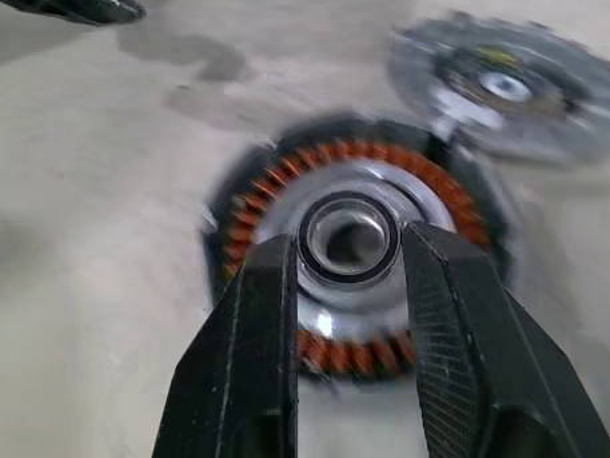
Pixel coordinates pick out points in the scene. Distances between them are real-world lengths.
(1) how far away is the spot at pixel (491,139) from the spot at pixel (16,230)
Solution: Roughly 7.2 inches in a straight line.
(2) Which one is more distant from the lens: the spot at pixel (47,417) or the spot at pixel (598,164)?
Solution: The spot at pixel (598,164) is further away.
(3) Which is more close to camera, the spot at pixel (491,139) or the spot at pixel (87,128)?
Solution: The spot at pixel (491,139) sits closer.
